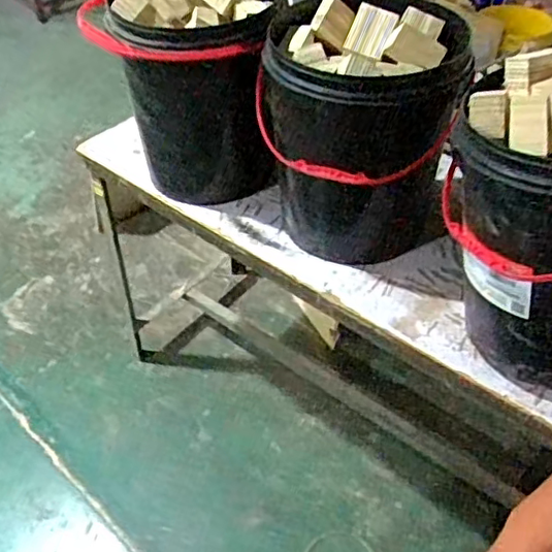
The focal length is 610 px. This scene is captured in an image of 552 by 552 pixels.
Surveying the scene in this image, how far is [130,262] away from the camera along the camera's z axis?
2.35 meters

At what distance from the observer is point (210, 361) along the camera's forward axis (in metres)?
2.03

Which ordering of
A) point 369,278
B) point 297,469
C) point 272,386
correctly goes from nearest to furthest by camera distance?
point 369,278 < point 297,469 < point 272,386

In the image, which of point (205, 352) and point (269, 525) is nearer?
point (269, 525)

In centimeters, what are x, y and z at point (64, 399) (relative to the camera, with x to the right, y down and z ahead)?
(-67.5, 39.5, 194.1)

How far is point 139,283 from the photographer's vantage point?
90.84 inches

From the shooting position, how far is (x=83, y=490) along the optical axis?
171.1 cm

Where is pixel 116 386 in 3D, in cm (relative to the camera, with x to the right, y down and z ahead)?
(-51.6, 35.6, 196.7)

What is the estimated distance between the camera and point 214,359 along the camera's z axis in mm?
2019

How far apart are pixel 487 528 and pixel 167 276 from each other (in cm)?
137.7

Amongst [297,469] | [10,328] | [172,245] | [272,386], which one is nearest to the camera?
[297,469]

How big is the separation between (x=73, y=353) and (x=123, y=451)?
0.45 metres

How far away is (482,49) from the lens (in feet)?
4.98

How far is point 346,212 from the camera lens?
1.16 metres

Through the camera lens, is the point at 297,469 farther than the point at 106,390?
No

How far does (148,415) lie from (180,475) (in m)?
0.24

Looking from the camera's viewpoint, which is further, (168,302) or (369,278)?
(168,302)

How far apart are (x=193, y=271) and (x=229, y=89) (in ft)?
4.31

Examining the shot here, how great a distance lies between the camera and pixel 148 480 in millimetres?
1721

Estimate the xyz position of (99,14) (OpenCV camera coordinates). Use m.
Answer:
(-0.303, -0.448, 1.045)

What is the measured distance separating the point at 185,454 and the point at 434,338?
3.316 ft

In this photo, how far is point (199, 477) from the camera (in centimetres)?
172.3

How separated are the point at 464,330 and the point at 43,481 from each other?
1298mm
